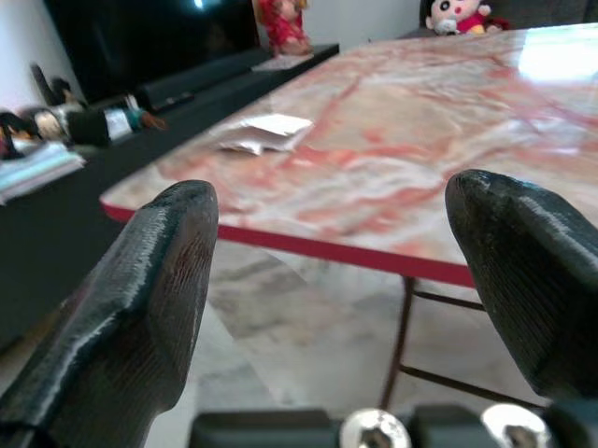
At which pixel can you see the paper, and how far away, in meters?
[266, 130], 0.436 meters

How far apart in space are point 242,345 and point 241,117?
753 millimetres

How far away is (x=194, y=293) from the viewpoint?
0.254ft

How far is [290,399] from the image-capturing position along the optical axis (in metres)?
0.941

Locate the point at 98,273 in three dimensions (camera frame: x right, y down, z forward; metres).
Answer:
(-0.032, 0.009, 0.061)

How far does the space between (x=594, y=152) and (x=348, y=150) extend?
218mm

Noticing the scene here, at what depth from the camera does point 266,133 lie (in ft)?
1.433

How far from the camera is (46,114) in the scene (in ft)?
3.890

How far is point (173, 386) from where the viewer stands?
7.0 centimetres

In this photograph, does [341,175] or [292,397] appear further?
[292,397]

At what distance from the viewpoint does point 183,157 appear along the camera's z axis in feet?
1.523

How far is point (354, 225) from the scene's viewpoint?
286mm

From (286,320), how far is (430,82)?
0.820 m

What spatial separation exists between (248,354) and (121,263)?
1.093 meters

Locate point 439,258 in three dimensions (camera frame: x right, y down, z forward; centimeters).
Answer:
(9.1, 2.5, 24.3)

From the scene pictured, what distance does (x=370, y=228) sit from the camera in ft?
0.919

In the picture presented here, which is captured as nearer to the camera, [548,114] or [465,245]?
[465,245]

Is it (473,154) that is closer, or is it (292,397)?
(473,154)
